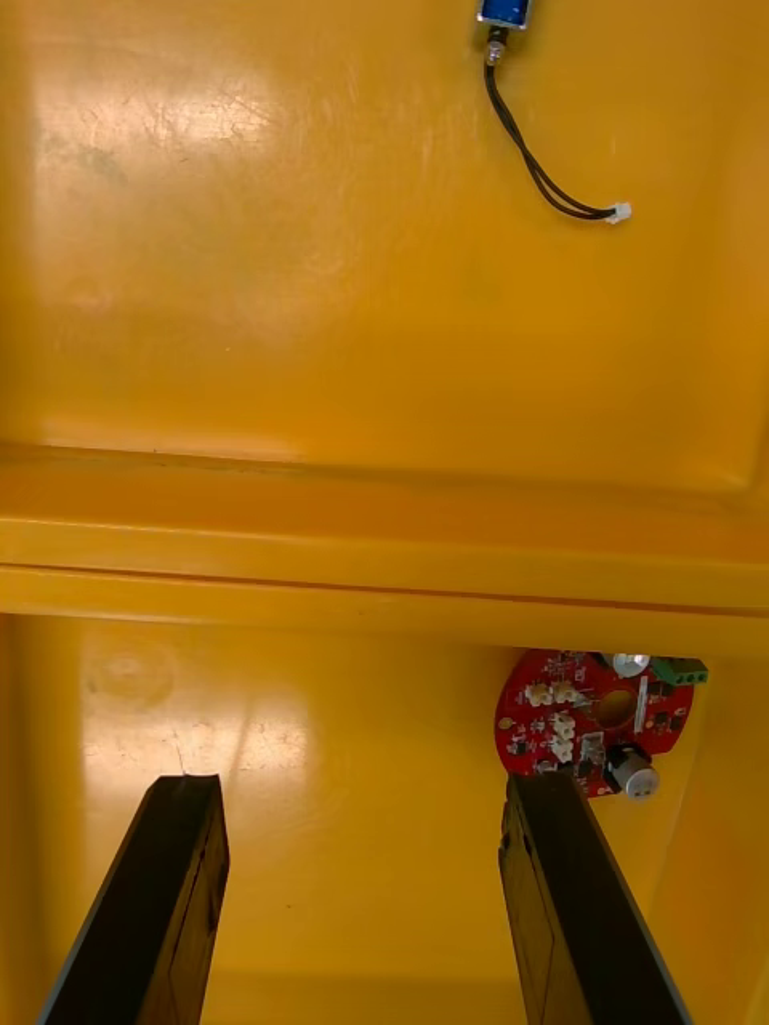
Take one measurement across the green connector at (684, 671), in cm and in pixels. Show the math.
Real size ≈ 2.2 cm
Endpoints: (654, 671), (707, 671)
Size in the image = 707 − 654 = 53 px
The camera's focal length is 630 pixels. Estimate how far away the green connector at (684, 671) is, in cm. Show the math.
Distance = focal length × real size / size in the image = 630 × 2.2 / 53 = 26.2 cm
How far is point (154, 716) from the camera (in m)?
0.27
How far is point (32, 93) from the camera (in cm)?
20.5
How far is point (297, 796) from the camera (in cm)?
28.6
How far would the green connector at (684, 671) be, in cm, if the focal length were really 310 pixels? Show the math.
Distance = focal length × real size / size in the image = 310 × 2.2 / 53 = 12.9 cm
